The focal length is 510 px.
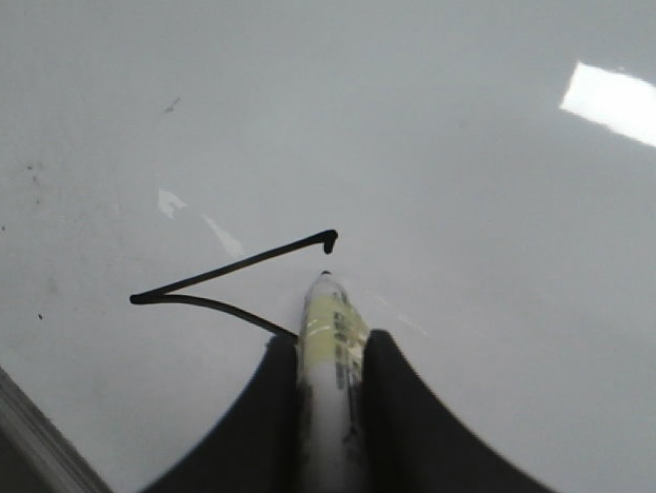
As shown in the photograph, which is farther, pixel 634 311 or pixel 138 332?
pixel 138 332

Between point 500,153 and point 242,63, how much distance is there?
12.0cm

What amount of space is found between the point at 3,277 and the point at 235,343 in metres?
0.134

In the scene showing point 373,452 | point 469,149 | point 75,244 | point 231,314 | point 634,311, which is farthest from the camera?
point 75,244

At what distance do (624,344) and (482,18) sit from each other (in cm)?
12.9

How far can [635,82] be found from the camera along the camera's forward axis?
179mm

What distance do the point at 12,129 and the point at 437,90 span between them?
220mm

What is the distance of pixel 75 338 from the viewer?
0.242 m

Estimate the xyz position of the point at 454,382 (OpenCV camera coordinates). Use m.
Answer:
(0.045, 0.049, 0.186)

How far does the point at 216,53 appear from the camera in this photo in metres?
0.237

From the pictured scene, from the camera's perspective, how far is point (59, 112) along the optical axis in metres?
0.263

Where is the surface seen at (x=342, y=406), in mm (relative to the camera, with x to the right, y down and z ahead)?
(2, 27, 87)

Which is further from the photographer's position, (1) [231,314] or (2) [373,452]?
(1) [231,314]

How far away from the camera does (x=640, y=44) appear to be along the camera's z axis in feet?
0.588

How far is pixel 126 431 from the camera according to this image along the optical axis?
0.745ft

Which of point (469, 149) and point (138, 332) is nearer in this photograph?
point (469, 149)

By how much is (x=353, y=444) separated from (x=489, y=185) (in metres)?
0.136

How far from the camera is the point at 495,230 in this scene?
18.7 centimetres

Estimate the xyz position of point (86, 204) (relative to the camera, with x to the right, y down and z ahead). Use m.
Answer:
(-0.116, -0.020, 0.250)

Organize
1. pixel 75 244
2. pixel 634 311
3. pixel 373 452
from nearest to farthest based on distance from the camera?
1. pixel 373 452
2. pixel 634 311
3. pixel 75 244

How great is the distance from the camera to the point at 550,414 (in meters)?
0.175

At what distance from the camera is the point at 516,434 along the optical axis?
0.581ft

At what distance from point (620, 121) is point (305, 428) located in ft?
0.522
